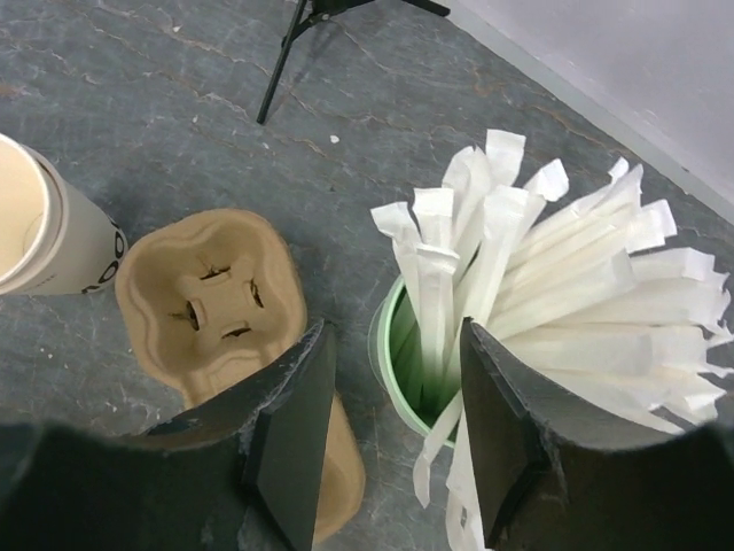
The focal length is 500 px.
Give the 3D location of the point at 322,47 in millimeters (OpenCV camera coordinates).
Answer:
(-36, -191, 420)

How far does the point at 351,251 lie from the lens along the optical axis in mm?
397

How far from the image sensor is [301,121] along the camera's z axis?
1.345ft

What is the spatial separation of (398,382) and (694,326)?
0.128 m

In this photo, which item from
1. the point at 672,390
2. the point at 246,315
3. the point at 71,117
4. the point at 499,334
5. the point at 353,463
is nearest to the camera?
the point at 672,390

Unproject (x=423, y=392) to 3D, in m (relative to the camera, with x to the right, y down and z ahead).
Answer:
(0.027, 0.055, 0.231)

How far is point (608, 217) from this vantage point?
0.597 feet

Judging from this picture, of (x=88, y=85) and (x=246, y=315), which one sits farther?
(x=88, y=85)

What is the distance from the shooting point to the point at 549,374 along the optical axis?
0.682 feet

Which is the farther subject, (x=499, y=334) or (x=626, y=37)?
(x=626, y=37)

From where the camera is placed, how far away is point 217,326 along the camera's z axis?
1.156ft

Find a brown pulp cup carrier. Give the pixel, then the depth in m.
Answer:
(205, 304), 0.354 m

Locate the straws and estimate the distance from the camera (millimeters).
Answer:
[561,287], 198 millimeters

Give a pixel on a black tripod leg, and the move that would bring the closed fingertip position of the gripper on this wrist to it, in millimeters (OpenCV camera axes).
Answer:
[284,57], offset (-72, -185, 237)

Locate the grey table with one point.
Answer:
(148, 103)

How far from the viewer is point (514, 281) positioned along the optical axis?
214 millimetres

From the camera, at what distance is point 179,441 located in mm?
66

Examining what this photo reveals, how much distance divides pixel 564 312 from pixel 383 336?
0.084 m

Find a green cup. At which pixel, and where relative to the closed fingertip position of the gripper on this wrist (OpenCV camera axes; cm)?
(406, 385), offset (1.0, 3.5, 8.9)

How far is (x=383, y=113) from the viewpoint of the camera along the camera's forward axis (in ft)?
1.358

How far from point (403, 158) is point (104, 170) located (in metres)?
0.233

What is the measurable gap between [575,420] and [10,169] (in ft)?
1.085
